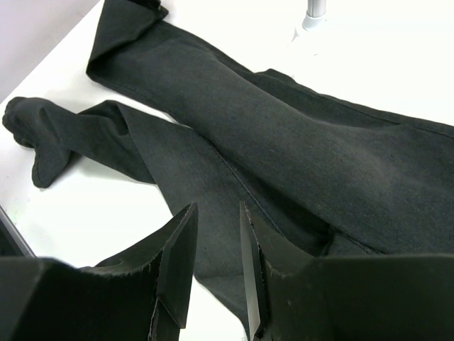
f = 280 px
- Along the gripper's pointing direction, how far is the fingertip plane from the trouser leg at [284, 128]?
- 0.135 metres
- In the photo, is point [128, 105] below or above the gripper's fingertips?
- above
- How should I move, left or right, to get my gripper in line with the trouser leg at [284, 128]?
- right
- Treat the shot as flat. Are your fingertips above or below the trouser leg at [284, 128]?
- below
